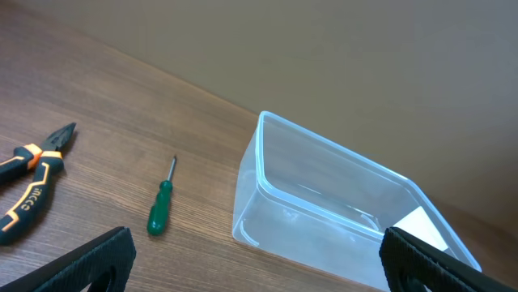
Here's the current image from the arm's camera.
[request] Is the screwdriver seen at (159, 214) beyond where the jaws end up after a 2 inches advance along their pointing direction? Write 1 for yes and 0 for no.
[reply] 1
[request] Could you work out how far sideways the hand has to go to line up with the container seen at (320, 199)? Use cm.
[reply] right 10.3
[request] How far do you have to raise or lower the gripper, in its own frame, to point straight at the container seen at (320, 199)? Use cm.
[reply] down 20.4
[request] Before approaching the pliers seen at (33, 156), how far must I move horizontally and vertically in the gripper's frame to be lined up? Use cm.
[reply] left 22.1, down 4.8
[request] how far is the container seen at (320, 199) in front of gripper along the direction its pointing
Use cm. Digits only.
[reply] 29.2
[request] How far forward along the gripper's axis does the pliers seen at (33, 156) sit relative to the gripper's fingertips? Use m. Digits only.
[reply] 0.152
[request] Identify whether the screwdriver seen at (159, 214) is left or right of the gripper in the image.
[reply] left
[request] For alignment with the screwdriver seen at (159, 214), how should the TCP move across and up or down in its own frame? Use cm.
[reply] left 10.4, down 10.9
